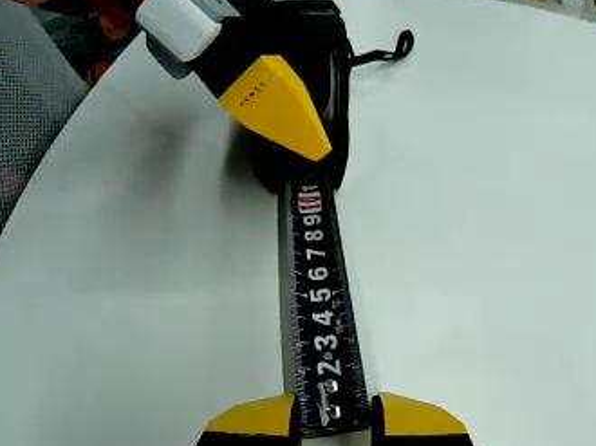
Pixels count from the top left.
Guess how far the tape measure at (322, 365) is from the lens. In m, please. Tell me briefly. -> Along the camera's viewing axis, the tape measure at (322, 365) is 0.115 m out.
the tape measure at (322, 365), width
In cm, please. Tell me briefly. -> Edge to edge, the tape measure at (322, 365) spans 2.4 cm.
